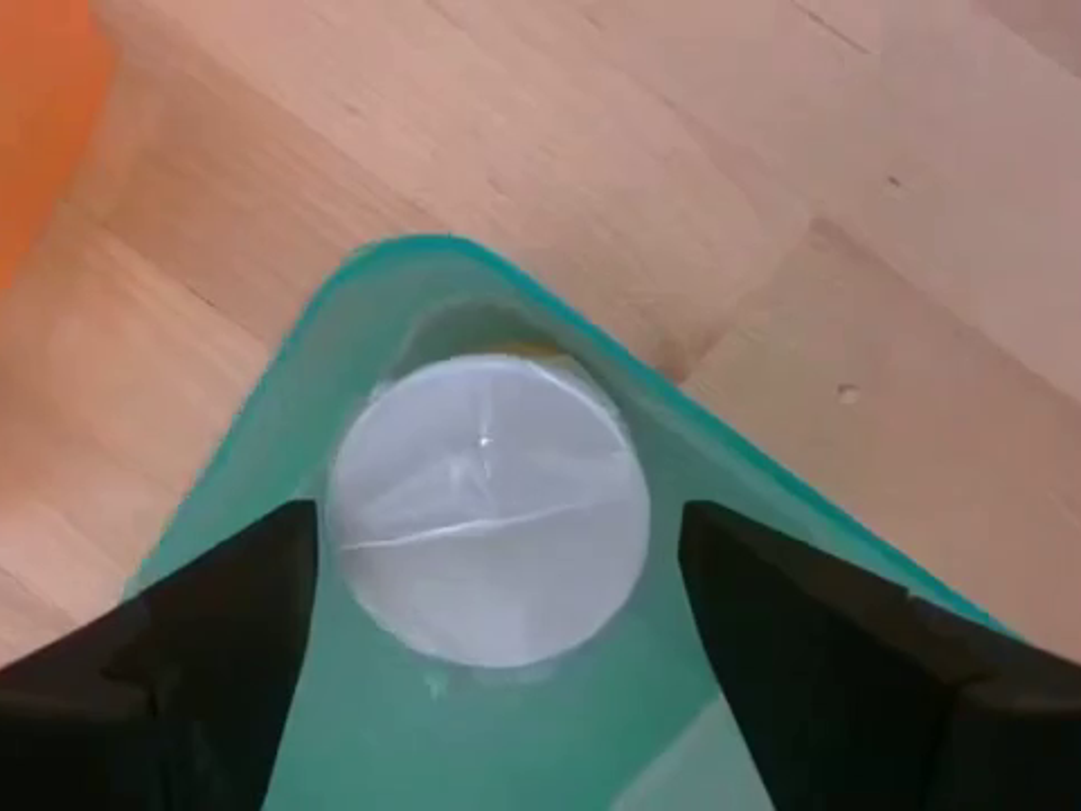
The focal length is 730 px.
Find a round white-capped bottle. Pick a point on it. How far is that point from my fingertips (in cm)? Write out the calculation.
Where the fingertips would meet: at (516, 525), depth ~ 10.9 cm
Round white-capped bottle: at (494, 517), depth ~ 10.0 cm
Ahead = object depth - fingertip depth = 10.0 - 10.9 = -0.9 cm
Right of the fingertips ~ -0.4 cm
Down from the fingertips ~ -0.3 cm
Straight-line distance = sqrt(ahead**2 + right**2 + down**2) = sqrt((-0.9)**2 + (-0.4)**2 + (-0.3)**2) = 1.0 cm
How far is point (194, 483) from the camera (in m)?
0.184
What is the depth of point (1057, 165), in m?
0.143
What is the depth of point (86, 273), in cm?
17.9
